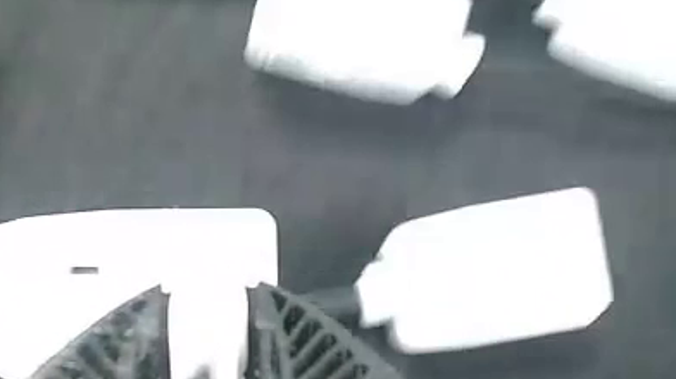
Tell me how long the white block is, end to end. Report lengths in inches. Leave out the unit.
Answer:
2
Give the depth of the white plug relative to the camera. Report lengths in inches. Leave out the unit.
Answer:
5
Between the white plug near (99, 276) and the white block near (494, 267), what's the distance? Report lengths in inches. Leave out the unit.
Answer:
4
